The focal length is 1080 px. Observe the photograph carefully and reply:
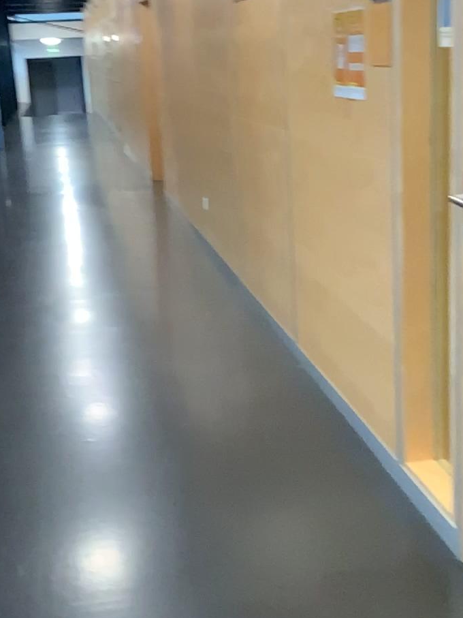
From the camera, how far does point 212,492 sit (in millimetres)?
3593

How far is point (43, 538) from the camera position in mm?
3315

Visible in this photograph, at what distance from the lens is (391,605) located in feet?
9.29

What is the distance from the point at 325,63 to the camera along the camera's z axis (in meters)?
4.06

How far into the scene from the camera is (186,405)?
14.6 ft

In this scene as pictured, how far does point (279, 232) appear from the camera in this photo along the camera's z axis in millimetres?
5004

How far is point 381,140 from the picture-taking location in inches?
138

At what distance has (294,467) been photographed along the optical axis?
377 cm

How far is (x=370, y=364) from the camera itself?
3.78 m
